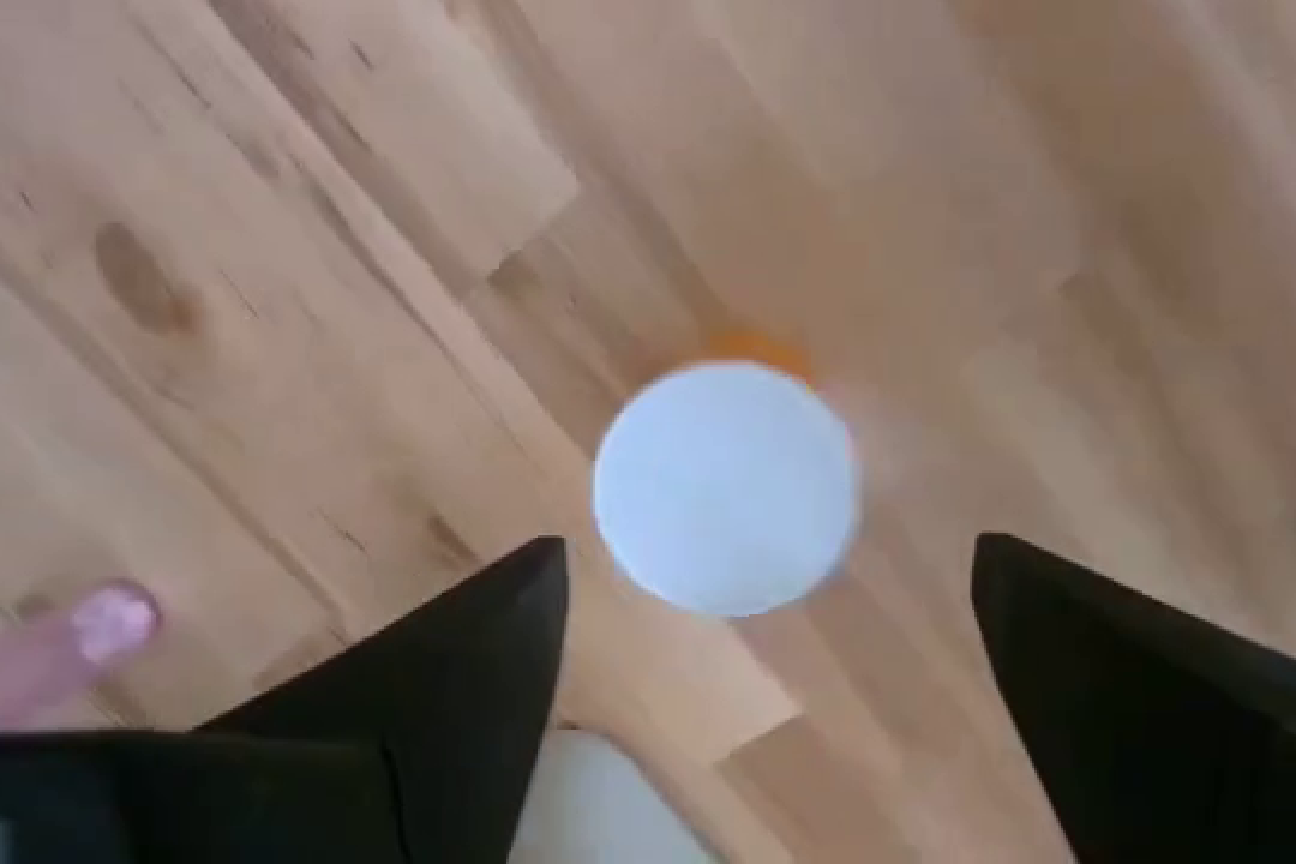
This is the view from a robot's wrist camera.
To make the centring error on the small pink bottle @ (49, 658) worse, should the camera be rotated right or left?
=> right
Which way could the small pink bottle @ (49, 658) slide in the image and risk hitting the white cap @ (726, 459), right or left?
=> right
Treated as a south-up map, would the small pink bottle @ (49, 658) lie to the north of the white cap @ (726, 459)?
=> yes
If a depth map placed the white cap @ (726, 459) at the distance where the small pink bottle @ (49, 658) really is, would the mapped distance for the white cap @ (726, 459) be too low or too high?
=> too high
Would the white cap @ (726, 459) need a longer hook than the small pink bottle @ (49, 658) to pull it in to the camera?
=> no
